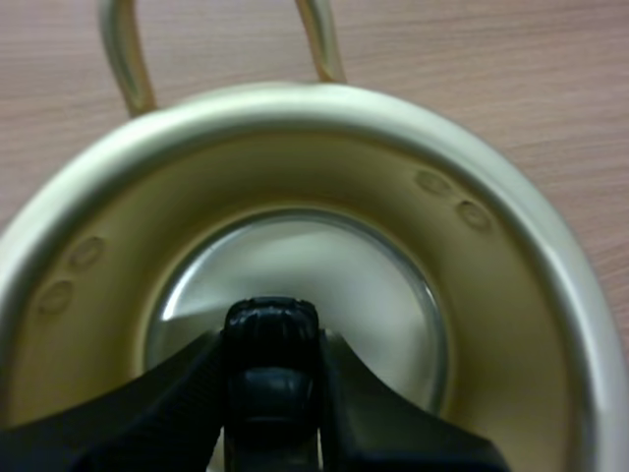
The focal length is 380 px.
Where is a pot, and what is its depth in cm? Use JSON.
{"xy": [332, 194], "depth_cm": 14.8}
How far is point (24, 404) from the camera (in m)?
0.100
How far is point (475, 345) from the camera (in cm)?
14.0
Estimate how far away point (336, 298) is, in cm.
16.0
